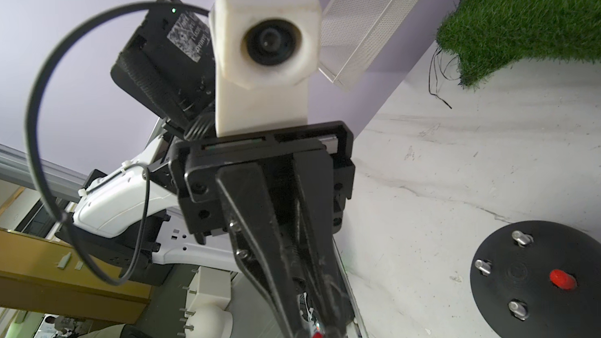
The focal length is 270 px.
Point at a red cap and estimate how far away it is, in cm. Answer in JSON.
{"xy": [562, 279], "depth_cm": 20.9}
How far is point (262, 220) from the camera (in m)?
0.124
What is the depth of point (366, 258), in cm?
53.0
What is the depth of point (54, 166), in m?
0.649
